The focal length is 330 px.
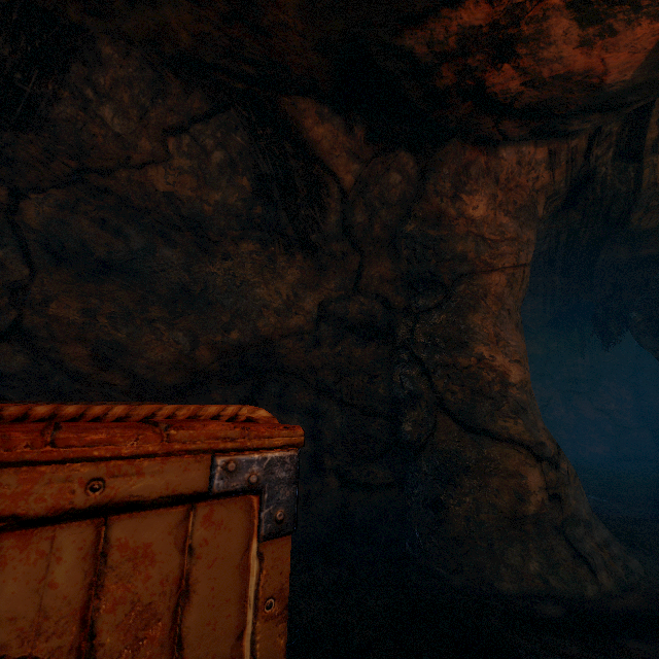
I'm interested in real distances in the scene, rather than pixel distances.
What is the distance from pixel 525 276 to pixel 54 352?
5659mm

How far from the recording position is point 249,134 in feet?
13.0

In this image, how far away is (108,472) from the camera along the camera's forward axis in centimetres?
64

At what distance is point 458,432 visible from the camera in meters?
3.96

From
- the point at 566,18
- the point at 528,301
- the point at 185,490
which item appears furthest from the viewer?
the point at 528,301

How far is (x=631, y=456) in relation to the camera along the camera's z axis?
11.0 metres

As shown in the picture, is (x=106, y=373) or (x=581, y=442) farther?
(x=581, y=442)

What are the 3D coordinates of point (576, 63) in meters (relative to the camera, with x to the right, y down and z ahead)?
(2.20, -2.37, 2.94)

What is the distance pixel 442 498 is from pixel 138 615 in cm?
390

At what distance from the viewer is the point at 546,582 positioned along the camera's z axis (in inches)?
126

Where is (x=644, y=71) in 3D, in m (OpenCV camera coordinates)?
(2.87, -2.35, 3.01)

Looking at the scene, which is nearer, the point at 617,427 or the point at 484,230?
the point at 484,230

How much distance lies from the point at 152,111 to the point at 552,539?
624 centimetres

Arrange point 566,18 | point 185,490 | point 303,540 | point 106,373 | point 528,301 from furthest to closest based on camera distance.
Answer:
point 528,301 > point 303,540 > point 106,373 > point 566,18 > point 185,490

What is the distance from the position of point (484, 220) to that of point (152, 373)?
4427 mm

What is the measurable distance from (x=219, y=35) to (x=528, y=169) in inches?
149

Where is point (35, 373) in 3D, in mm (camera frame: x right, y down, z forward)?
(-3208, 478, 3596)

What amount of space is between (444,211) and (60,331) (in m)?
4.67

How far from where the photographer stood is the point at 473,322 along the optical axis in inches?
156

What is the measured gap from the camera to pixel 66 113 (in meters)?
3.33

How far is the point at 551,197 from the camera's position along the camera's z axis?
4.50 metres

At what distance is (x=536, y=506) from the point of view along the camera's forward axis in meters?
3.42

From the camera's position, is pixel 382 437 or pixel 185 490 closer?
pixel 185 490
